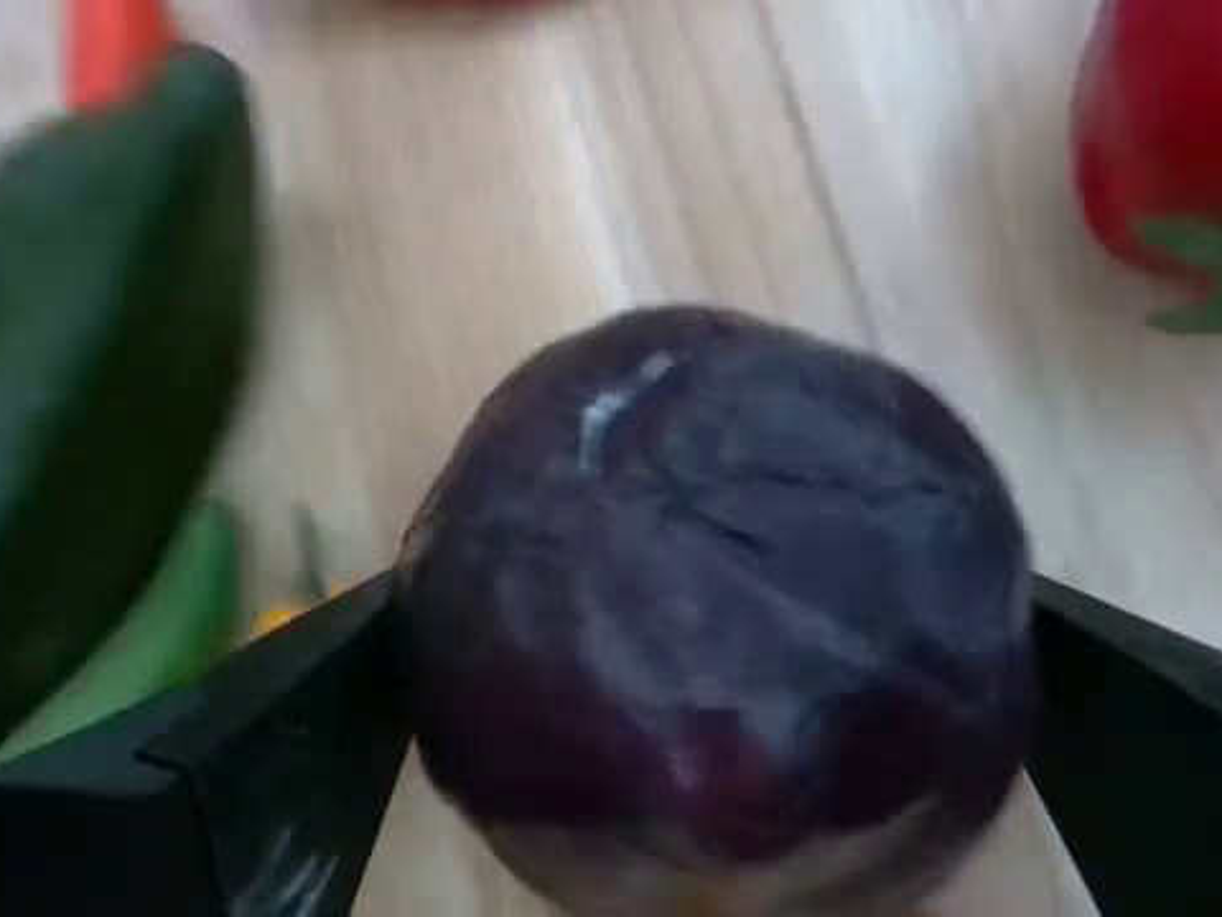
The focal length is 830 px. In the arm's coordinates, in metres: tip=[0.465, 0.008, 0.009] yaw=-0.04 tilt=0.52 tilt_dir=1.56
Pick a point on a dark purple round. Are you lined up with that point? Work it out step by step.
Dark purple round: at (721, 612)
Going straight down, the gripper lands at: (705, 603)
Gap right in the image: about -0.002 m
Gap up in the image: about -0.001 m
Image right, in the arm's axes = (cos(yaw), sin(yaw)) = (cos(-0.04), sin(-0.04)) = (0.999, -0.040)
Image up, in the arm's axes = (-sin(yaw), cos(yaw)) = (0.040, 0.999)
Move = gap right * image right + gap up * image up = -0.002 * (0.999, -0.040) + (-0.001) * (0.040, 0.999) = (-0.002, -0.001) m
Target = tip + move = (0.465, 0.008) + (-0.002, -0.001) = (0.463, 0.007) m
Distance to move = sqrt((-0.002)^2 + (-0.001)^2) = 0.002 m
Lined up (within 0.02 m)? 0.002 < 0.02, so yes
